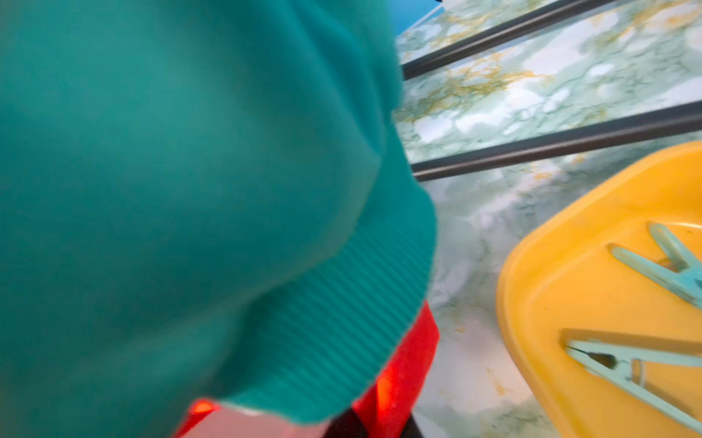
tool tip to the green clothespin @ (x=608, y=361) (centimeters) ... 15
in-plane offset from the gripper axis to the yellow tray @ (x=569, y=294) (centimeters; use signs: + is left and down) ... (-14, 4)
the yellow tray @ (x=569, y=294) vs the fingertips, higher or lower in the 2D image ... higher
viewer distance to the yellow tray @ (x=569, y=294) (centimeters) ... 17
